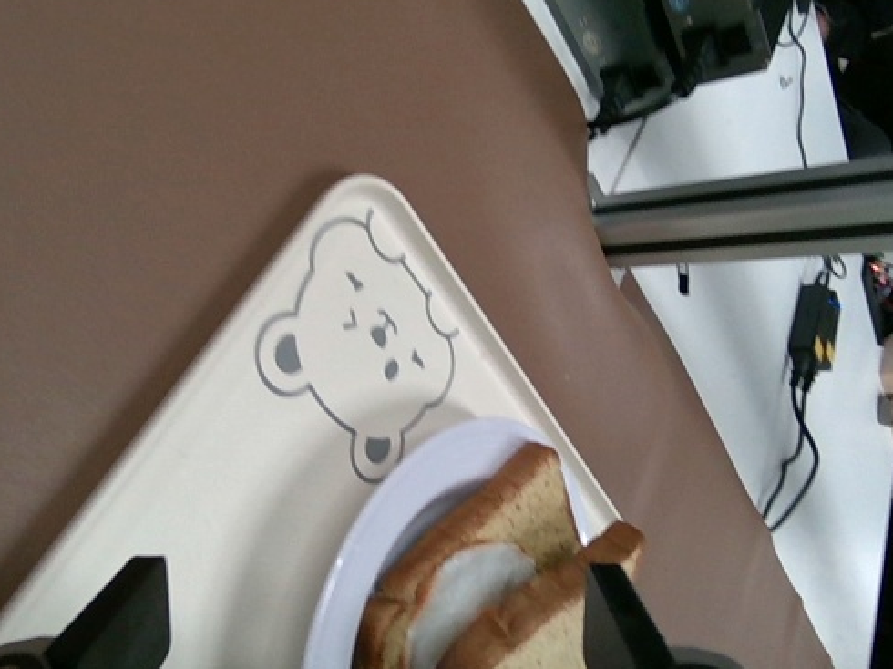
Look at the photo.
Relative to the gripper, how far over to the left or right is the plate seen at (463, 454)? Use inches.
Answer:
Around 1.2 inches to the right.
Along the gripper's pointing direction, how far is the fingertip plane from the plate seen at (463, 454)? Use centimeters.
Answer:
Approximately 17.9 centimeters.
